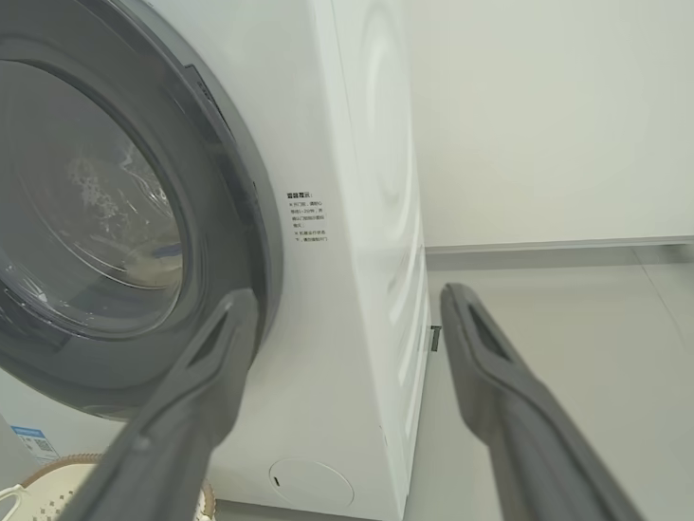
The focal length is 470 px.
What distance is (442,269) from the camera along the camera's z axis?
3.862 feet

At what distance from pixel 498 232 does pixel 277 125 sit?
0.799 meters

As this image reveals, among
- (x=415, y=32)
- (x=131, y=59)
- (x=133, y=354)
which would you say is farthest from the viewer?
(x=415, y=32)

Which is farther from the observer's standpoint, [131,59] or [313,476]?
[313,476]

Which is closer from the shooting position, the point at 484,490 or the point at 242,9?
the point at 242,9

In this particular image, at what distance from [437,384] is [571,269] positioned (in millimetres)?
494

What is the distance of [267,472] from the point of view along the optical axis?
23.41 inches

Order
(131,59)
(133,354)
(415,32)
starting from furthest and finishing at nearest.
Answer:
(415,32) > (133,354) > (131,59)

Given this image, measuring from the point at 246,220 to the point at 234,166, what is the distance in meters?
0.045

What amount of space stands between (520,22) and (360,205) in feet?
2.108

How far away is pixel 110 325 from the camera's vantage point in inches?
20.28

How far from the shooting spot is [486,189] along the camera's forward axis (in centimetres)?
101.1

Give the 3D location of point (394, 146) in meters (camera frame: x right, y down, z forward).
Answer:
(0.052, -0.125, 0.508)

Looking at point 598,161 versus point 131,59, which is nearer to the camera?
point 131,59

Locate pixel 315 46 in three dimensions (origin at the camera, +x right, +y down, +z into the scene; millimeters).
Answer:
(-23, -154, 330)

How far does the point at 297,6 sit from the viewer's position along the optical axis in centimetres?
31.2

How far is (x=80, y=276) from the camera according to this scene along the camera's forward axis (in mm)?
533

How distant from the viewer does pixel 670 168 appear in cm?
92.8

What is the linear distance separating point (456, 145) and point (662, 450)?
635mm

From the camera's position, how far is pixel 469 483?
0.653 m

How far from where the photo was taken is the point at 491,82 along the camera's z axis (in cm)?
89.3

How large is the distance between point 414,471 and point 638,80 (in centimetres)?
80.4

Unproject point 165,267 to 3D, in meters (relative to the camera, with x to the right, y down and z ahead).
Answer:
(-0.190, 0.007, 0.489)
